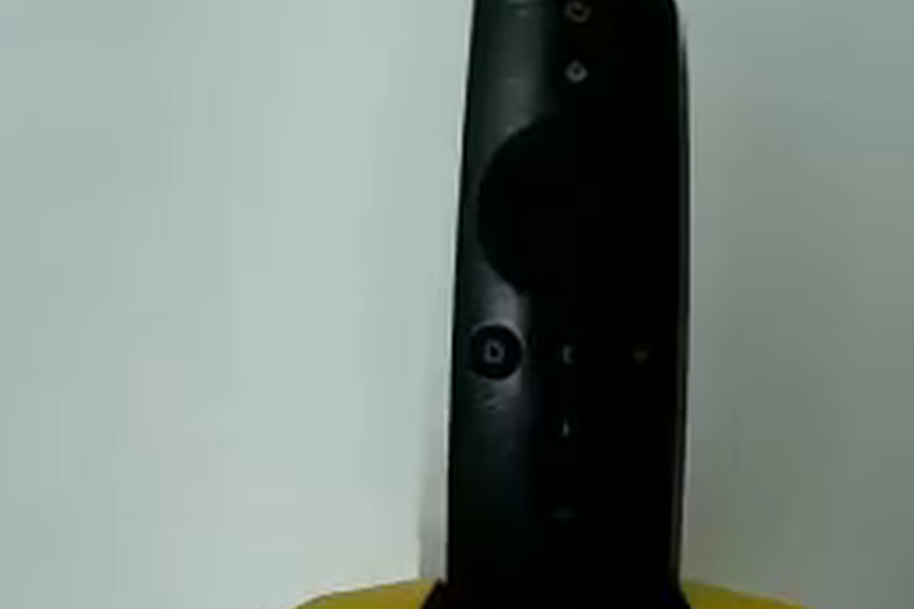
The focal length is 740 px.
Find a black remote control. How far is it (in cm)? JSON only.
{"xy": [572, 159], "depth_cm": 11.3}
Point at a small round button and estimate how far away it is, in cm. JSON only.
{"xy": [495, 351], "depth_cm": 11.0}
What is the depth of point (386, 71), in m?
0.144
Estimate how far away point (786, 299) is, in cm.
13.7
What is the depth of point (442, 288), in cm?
13.6
